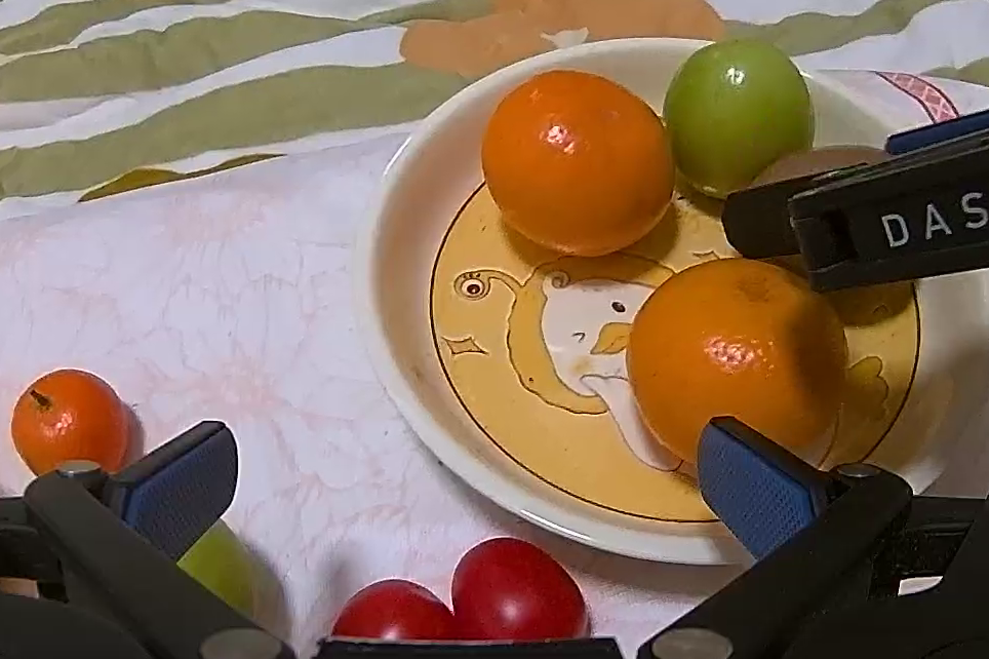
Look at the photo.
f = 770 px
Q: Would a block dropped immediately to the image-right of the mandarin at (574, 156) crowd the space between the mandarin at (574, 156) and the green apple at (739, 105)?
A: Yes.
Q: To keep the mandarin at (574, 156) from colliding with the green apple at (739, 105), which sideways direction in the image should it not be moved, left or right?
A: Right.
